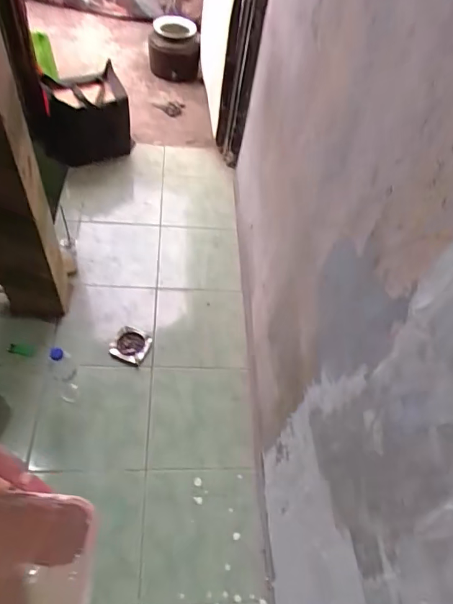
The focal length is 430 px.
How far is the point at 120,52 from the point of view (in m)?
2.45

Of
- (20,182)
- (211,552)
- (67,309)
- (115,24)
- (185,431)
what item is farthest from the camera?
(115,24)

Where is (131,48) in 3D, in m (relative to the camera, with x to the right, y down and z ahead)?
(-0.518, -1.378, 2.364)

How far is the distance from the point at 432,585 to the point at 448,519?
3.03 inches

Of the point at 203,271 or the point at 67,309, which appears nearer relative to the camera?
the point at 67,309

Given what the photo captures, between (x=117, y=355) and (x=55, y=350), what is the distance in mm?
274

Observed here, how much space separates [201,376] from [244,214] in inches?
25.07

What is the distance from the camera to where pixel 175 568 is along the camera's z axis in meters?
1.03

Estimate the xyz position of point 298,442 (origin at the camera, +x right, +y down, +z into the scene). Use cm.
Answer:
(14.7, 28.8, 89.2)

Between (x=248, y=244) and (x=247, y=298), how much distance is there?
0.18 meters

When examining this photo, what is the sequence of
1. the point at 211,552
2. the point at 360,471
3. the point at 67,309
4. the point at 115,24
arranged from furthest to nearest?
the point at 115,24
the point at 67,309
the point at 211,552
the point at 360,471

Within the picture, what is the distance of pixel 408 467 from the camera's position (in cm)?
50.4

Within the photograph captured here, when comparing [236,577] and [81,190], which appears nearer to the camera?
[236,577]

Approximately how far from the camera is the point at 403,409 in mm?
518

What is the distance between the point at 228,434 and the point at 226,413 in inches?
2.42

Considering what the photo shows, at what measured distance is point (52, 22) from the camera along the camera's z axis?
7.375 feet

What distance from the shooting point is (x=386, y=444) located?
572mm

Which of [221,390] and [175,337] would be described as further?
[175,337]

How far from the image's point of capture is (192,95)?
6.622 feet

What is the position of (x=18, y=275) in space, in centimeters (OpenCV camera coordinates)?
(-58.3, -7.6, 122.2)

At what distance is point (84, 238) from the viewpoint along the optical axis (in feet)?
4.93

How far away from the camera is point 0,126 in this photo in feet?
2.76

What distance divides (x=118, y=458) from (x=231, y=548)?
362 mm
